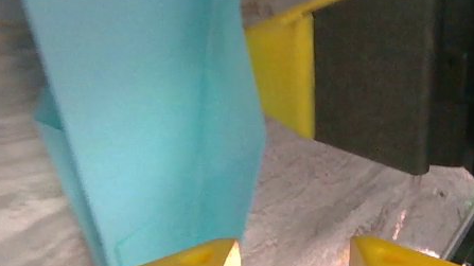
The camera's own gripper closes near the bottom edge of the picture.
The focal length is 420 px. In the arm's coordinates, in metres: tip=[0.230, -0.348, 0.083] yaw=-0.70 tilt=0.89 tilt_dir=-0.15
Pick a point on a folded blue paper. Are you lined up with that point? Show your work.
Folded blue paper: pixel (145, 61)
Spot straight below the gripper: (145, 203)
Offset right in the image ≈ 0.001 m
Offset up in the image ≈ 0.049 m
Image right, in the arm's axes = (cos(yaw), sin(yaw)) = (cos(-0.70), sin(-0.70)) = (0.765, -0.644)
Image up, in the arm's axes = (-sin(yaw), cos(yaw)) = (0.644, 0.765)
Move = offset right × image right + offset up × image up = 0.001 × (0.765, -0.644) + 0.049 × (0.644, 0.765) = (0.032, 0.037) m
New position = tip + move = (0.230, -0.348) + (0.032, 0.037) = (0.262, -0.311) m
Distance to move = √(0.032² + 0.037²) = 0.049 m
Lined up (within 0.02 m)? 0.049 ≥ 0.02, so no
